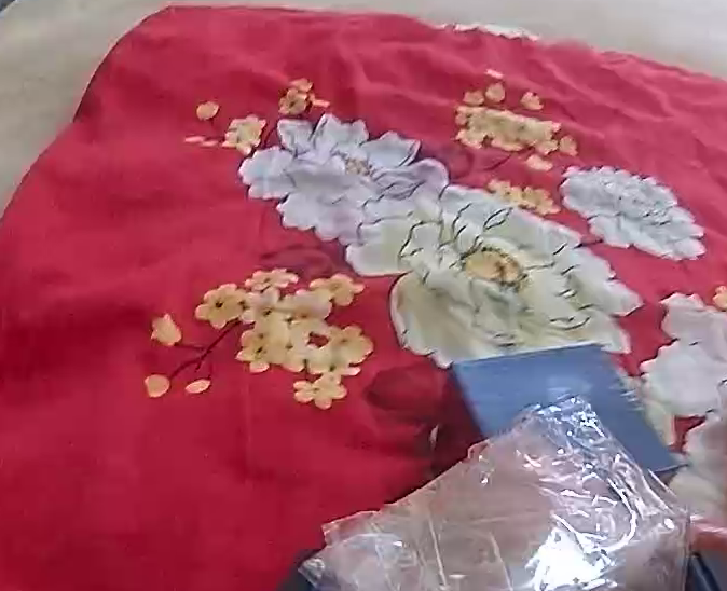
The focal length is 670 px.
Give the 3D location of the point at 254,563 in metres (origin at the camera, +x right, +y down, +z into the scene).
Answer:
(-0.048, 0.105, 0.250)

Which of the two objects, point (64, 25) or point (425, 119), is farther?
point (64, 25)

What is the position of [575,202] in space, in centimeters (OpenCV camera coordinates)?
(15.0, -7.0, 45.9)

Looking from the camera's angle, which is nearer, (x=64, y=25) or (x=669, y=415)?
(x=669, y=415)

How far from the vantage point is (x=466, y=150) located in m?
0.492

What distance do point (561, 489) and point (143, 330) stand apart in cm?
27.0

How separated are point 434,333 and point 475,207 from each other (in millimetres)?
125

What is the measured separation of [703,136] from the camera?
559mm

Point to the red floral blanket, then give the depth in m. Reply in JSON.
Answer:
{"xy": [90, 497], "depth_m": 0.260}

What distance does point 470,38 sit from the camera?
2.026 ft

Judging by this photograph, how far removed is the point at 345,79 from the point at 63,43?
1.038 feet

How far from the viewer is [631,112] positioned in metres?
0.565

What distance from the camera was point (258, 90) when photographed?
1.704 feet

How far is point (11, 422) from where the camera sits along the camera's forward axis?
0.948ft

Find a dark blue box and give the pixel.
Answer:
(553, 389)

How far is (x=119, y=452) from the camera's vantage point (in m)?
0.279

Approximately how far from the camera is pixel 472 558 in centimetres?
9.4

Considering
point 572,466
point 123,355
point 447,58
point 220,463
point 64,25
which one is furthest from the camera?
point 64,25

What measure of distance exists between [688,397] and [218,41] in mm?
473
